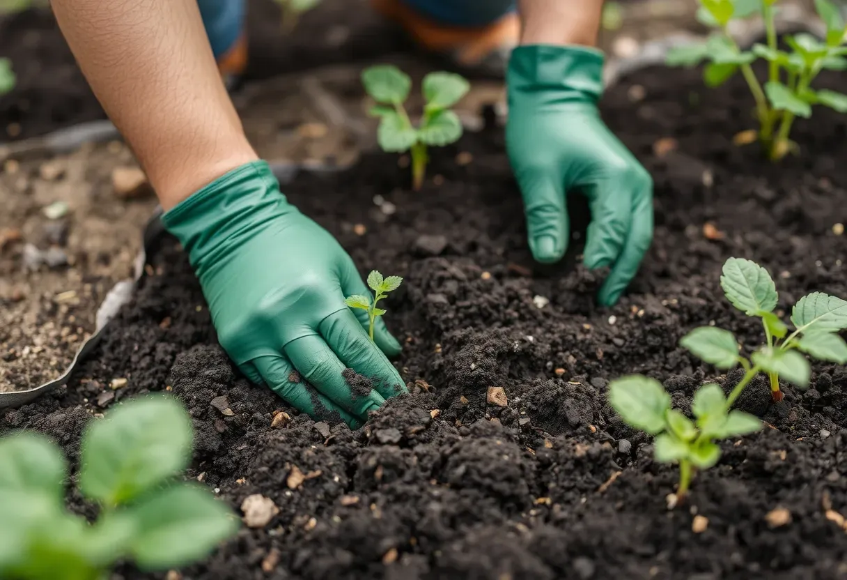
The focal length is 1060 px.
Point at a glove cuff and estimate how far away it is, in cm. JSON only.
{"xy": [226, 212], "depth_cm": 76.8}
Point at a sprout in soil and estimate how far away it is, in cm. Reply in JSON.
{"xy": [677, 426], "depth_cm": 60.6}
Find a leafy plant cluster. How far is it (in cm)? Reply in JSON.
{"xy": [400, 120], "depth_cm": 84.5}
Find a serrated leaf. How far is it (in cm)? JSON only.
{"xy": [134, 449], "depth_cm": 54.6}
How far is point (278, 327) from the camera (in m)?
0.724
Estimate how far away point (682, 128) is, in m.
0.973
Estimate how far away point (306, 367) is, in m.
0.714
